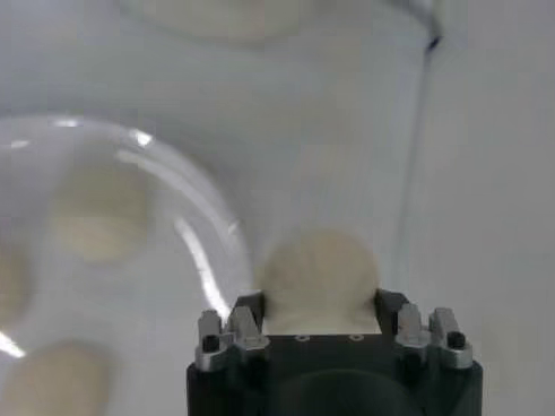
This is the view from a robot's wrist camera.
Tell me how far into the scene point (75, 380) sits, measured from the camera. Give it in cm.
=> roughly 33.5 cm
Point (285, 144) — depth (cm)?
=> roughly 40.5 cm
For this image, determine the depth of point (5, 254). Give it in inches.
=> roughly 12.5 in
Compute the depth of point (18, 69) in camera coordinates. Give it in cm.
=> roughly 32.5 cm
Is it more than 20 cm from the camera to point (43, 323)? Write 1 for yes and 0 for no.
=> 1
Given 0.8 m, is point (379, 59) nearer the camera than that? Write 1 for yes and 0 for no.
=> 1
